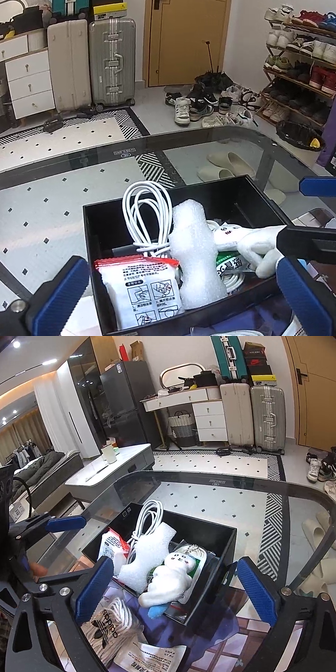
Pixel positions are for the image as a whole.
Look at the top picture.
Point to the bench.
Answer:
(46,205)

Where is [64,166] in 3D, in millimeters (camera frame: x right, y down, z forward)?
(-198, -7, 396)

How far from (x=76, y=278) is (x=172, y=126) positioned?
1439 mm

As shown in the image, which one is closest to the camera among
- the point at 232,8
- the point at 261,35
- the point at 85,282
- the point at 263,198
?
the point at 85,282

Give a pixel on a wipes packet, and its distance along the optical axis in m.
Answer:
[140,288], 0.135 m

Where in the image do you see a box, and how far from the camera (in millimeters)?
[148, 329], 114 millimeters

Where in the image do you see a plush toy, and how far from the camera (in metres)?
(254,240), 0.159 metres

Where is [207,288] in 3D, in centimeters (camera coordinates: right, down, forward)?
(2.9, 9.1, 15.0)

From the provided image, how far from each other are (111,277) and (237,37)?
99.40 inches

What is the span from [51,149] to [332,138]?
171.8 centimetres

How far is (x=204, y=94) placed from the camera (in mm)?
1831

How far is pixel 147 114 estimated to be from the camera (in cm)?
164.7

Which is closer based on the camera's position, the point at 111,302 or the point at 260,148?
the point at 111,302

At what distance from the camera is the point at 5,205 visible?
30.6 centimetres

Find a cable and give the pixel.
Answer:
(144,212)

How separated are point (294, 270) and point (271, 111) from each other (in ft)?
6.181

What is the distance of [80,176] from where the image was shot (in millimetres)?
382

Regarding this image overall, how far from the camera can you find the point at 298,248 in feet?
0.320

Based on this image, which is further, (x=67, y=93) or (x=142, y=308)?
(x=67, y=93)

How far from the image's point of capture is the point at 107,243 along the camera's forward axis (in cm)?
22.6

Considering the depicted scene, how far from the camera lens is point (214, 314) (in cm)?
14.2

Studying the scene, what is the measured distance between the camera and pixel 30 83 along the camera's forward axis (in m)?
1.349
